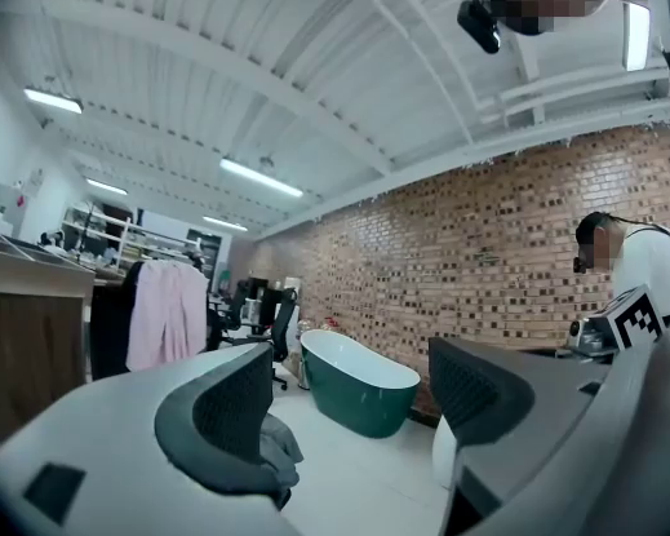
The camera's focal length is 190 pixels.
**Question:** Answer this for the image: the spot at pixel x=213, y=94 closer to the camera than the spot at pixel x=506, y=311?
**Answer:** Nope

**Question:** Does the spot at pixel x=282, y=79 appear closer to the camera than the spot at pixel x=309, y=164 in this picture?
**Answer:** Yep

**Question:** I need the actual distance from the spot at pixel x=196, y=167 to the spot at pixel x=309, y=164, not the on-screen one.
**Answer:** That's roughly 7.1 ft.

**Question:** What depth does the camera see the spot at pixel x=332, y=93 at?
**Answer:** Close to 4.6 ft.

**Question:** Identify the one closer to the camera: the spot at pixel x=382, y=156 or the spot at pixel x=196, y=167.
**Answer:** The spot at pixel x=382, y=156 sits closer.

